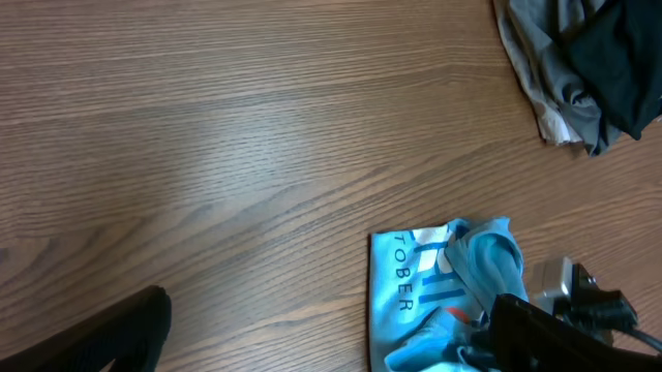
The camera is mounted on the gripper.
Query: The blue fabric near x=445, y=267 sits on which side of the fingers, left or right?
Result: Right
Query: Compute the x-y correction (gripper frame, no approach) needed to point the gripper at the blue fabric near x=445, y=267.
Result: Right: 4.8 inches, then down: 6.5 inches
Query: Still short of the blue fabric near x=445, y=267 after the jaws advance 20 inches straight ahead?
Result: No
